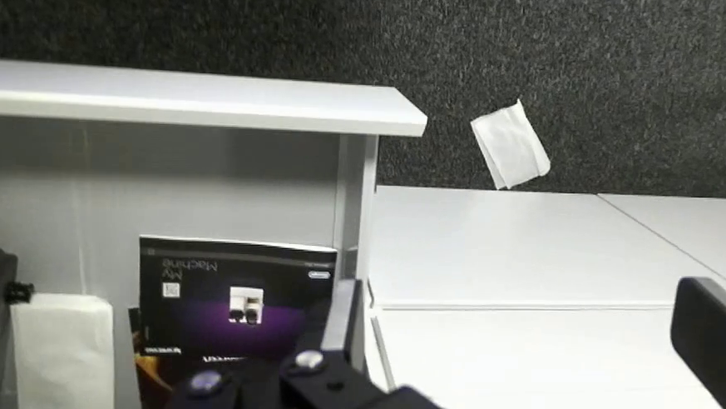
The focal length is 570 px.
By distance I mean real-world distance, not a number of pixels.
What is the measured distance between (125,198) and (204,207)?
0.250 feet

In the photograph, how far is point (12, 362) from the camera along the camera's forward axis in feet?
2.082

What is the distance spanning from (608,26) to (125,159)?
1145 millimetres

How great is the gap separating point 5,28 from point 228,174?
876 mm

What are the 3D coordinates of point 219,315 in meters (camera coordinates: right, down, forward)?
(-0.161, 0.126, 0.653)

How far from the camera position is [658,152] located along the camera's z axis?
1.435 meters

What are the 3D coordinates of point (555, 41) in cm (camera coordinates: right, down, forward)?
(44.6, -37.7, 130.6)

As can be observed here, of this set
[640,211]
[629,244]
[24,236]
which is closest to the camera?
[24,236]

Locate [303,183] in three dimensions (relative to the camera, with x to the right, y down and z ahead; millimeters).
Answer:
(-62, -22, 617)

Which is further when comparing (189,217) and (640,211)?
(640,211)

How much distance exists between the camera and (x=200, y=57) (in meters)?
1.245

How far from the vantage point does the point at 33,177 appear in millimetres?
583

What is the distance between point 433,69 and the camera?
1.297m

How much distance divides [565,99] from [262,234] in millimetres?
985

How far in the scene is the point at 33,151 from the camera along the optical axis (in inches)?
22.64

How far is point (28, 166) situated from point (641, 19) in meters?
1.283

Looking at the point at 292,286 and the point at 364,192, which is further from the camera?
the point at 292,286

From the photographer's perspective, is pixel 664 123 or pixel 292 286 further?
pixel 664 123

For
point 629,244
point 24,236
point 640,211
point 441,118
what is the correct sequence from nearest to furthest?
point 24,236, point 629,244, point 640,211, point 441,118

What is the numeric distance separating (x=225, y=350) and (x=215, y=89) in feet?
1.010

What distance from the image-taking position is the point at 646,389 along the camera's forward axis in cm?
59.5

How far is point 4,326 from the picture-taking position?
601 mm

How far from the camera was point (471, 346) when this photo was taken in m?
0.653
